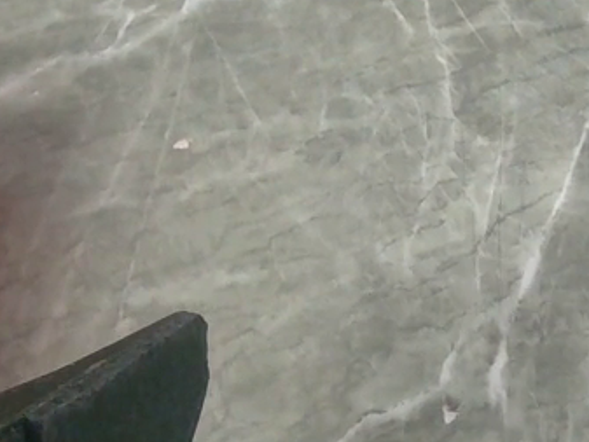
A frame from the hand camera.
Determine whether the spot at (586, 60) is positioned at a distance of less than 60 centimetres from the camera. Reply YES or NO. YES.
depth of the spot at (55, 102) 29.9 centimetres.
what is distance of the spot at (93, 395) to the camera 11.1 centimetres.
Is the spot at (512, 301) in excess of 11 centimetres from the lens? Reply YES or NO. YES.
